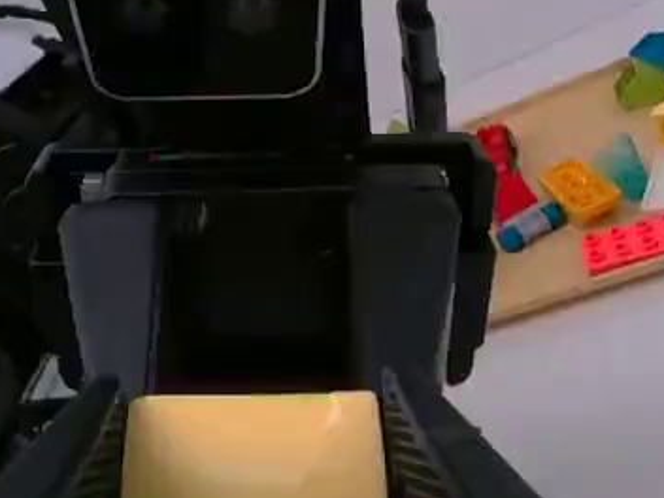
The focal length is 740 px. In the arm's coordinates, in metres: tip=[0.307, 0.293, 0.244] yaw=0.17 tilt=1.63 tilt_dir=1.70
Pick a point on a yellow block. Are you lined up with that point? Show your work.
Yellow block: pixel (244, 489)
Going straight down, the gripper lands at: (258, 411)
Error right in the picture: about -0.003 m
Error up in the picture: about -0.010 m
Picture right, in the arm's axes = (cos(yaw), sin(yaw)) = (cos(0.17), sin(0.17)) = (0.986, 0.169)
Picture up, in the arm's axes = (-sin(yaw), cos(yaw)) = (-0.169, 0.986)
Move = error right * picture right + error up * picture up = -0.003 * (0.986, 0.169) + (-0.010) * (-0.169, 0.986) = (-0.001, -0.010) m
Goal = tip + move = (0.307, 0.293) + (-0.001, -0.010) = (0.306, 0.283) m
Distance to move = sqrt((-0.001)^2 + (-0.010)^2) = 0.010 m
Lined up (within 0.02 m)? 0.010 < 0.02, so yes
